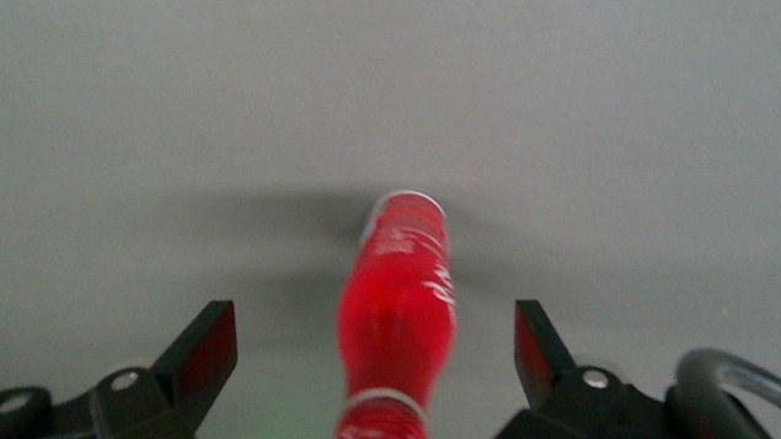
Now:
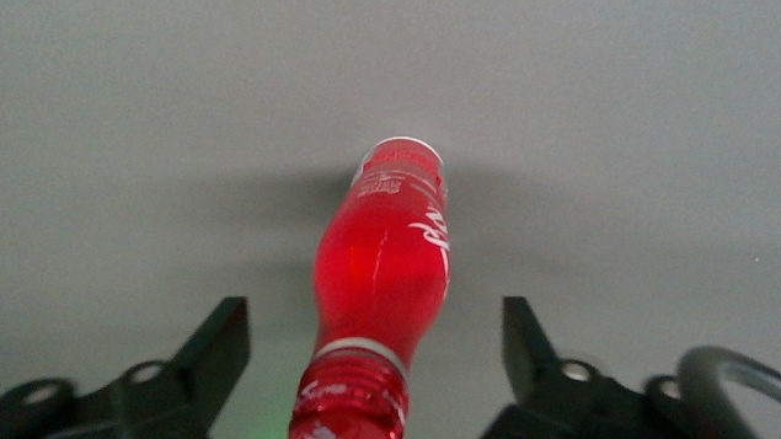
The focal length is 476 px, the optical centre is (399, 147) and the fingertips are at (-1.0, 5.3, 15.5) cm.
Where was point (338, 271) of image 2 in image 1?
[363, 326]
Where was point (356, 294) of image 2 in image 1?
[379, 348]
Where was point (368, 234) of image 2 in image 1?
[387, 292]
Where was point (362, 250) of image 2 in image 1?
[383, 307]
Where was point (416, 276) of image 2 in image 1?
[429, 330]
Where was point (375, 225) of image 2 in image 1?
[393, 284]
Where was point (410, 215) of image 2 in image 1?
[422, 274]
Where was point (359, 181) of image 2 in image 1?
[373, 235]
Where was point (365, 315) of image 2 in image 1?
[388, 367]
